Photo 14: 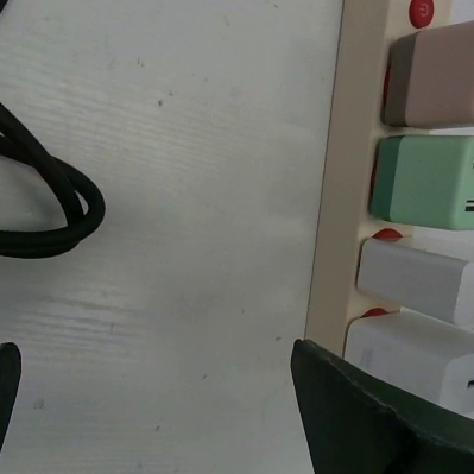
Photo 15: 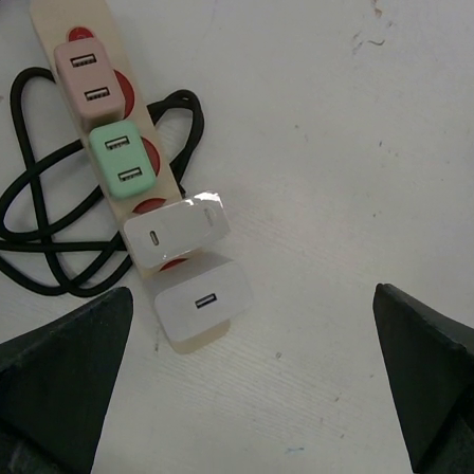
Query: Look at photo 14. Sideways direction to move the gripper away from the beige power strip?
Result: left
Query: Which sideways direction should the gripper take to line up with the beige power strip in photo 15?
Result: left
